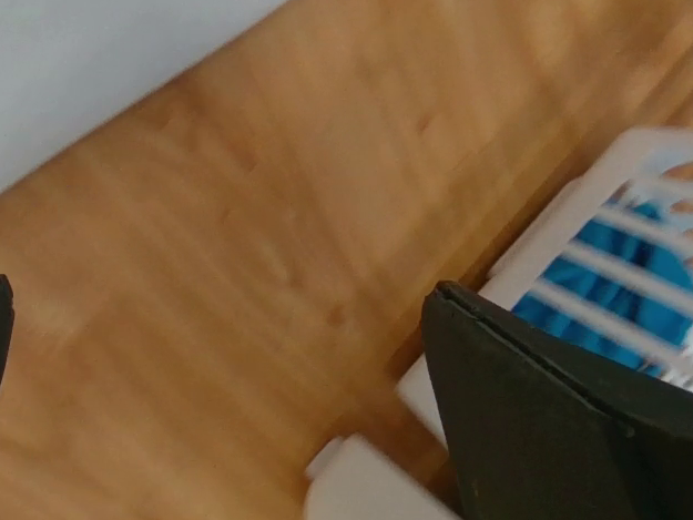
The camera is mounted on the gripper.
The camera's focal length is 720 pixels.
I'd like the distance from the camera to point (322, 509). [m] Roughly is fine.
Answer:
~0.30 m.
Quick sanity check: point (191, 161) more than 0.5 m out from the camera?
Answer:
No.
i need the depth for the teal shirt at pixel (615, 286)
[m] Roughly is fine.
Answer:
~0.30 m.
